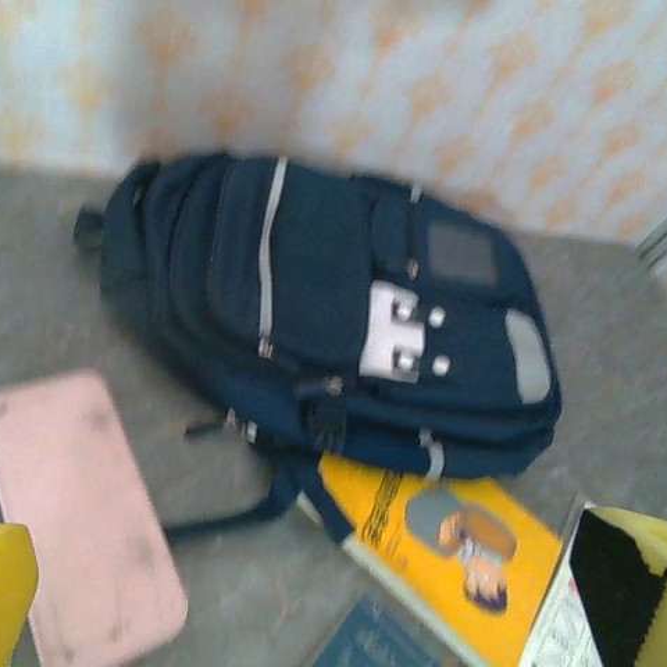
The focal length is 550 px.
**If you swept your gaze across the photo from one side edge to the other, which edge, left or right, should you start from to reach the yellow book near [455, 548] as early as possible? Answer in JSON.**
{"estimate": "right"}

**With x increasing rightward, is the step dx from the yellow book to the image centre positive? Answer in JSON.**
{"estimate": "no"}

